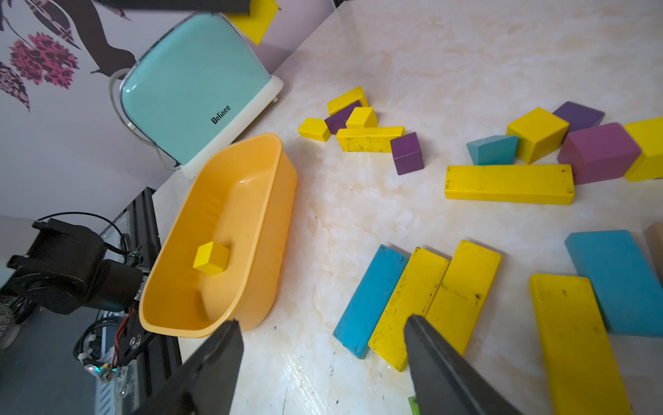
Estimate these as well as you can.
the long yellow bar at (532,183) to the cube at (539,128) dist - 47 mm.
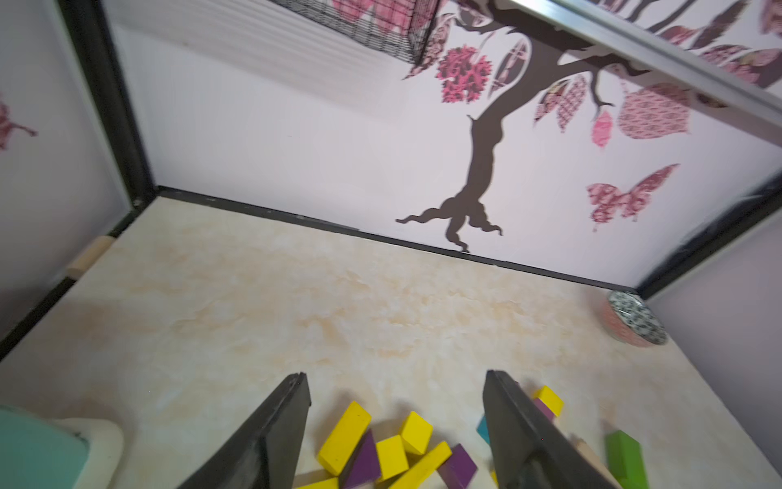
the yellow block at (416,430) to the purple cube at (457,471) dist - 57 mm.
